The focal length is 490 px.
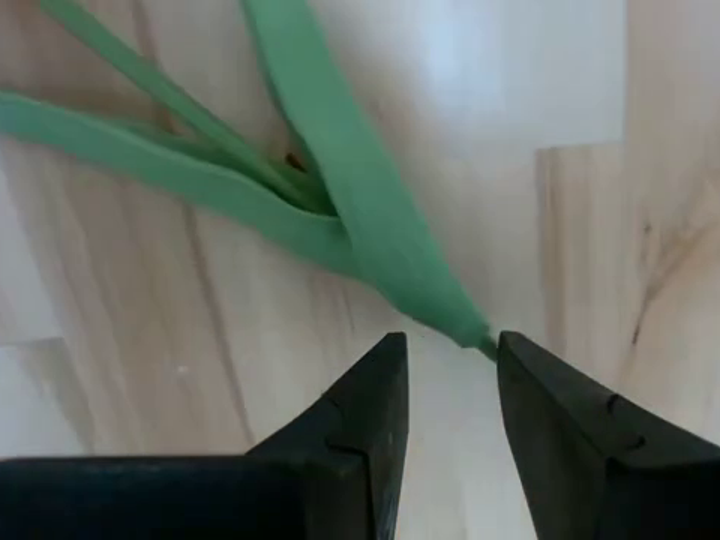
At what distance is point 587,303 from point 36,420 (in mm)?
137

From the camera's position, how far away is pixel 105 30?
0.10 m

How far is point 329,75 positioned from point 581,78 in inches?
2.15

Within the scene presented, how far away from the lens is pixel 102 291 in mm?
114

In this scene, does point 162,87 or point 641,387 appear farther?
point 641,387

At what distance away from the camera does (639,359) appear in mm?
121

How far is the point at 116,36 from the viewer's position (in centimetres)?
9.9

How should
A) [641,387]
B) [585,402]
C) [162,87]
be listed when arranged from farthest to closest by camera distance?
[641,387]
[162,87]
[585,402]

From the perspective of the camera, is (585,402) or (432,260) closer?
(585,402)

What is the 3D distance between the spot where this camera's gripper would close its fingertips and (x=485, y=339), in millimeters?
14

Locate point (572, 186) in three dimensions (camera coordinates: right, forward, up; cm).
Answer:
(4.9, 10.8, 1.9)

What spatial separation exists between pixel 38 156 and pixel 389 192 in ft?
0.24

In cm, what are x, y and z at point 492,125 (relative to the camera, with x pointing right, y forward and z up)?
(2.9, 10.4, 3.2)

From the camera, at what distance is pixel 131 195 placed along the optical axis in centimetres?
10.9

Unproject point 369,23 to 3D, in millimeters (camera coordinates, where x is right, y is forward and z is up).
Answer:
(2, 99, 50)

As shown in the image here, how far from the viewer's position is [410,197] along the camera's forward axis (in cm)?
10.6

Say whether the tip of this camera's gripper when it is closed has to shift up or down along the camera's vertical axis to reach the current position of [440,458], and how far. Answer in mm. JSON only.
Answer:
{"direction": "down", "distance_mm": 32}

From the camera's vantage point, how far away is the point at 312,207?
0.11 metres

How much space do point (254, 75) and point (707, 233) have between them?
112 mm

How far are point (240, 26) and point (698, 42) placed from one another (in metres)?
0.10

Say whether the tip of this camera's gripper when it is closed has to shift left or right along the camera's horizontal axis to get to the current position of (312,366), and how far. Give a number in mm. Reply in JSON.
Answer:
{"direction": "left", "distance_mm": 33}

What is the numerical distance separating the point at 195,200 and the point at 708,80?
11.7 cm

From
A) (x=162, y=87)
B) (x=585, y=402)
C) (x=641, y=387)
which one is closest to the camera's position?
(x=585, y=402)

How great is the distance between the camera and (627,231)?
0.11 meters

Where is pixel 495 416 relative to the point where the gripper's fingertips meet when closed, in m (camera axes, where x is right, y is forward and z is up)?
(0.015, 0.017, -0.020)

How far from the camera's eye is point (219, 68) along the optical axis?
100 millimetres

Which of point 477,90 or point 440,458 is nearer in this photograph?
point 477,90
